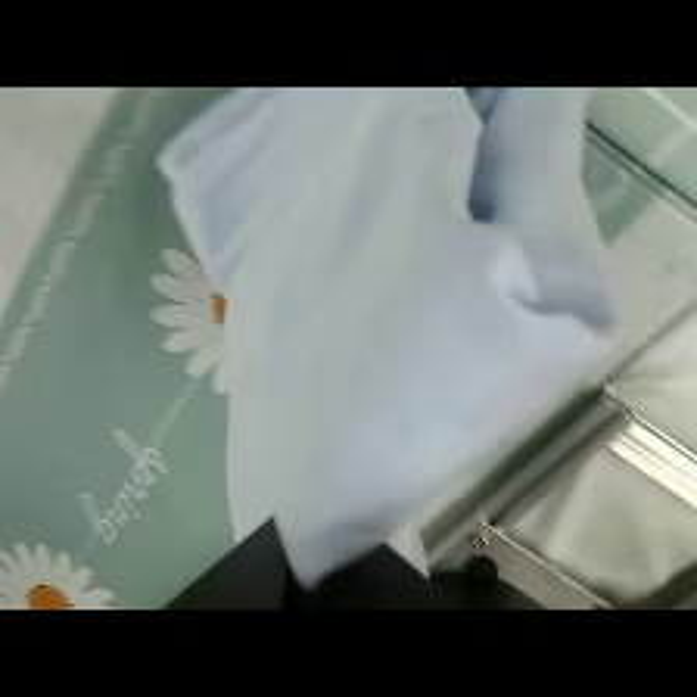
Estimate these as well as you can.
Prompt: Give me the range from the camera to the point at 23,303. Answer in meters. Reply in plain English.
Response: The distance from the camera to the point at 23,303 is 0.497 meters.

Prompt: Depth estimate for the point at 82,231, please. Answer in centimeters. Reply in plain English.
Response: From where the picture was taken, the point at 82,231 is about 46.6 centimeters away.

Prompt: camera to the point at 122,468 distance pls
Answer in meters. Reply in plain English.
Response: The distance from the camera to the point at 122,468 is 0.527 meters.

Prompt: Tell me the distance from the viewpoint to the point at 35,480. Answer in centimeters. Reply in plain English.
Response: The camera sees the point at 35,480 at a depth of 55.2 centimeters.

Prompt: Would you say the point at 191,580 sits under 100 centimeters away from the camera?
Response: Yes.

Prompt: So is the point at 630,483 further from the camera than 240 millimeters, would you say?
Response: Yes.

